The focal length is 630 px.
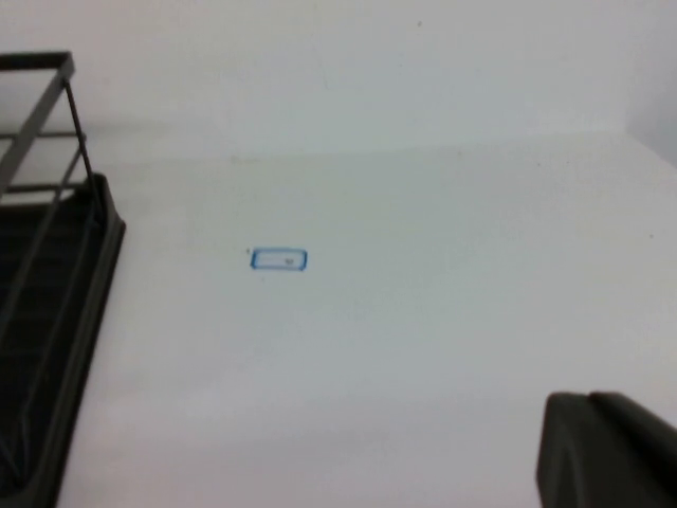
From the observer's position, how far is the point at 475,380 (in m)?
0.349

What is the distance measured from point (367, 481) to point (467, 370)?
0.297 feet

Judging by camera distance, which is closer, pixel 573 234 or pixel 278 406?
pixel 278 406

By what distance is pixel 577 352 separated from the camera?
367 mm

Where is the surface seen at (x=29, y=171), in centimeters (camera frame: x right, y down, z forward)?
(-24.9, -7.4, 53.2)

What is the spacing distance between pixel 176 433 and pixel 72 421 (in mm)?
52

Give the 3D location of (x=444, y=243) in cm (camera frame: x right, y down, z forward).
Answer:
(8.1, -1.2, 44.6)

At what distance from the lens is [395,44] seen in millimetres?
506

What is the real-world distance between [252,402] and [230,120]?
0.280 meters

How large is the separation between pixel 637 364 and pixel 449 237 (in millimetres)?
147

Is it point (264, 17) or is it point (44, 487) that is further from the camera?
point (264, 17)

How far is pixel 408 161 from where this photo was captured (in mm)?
539

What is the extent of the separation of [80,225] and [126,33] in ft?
0.526

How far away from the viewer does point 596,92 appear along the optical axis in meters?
0.552

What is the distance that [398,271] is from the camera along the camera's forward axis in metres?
0.421

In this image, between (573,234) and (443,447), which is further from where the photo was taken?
(573,234)

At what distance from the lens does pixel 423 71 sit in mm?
523

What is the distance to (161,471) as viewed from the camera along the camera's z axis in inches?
11.75

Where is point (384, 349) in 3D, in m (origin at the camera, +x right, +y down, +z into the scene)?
(0.032, 0.051, 0.365)

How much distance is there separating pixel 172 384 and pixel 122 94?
0.273 m

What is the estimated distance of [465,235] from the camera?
45.4 centimetres
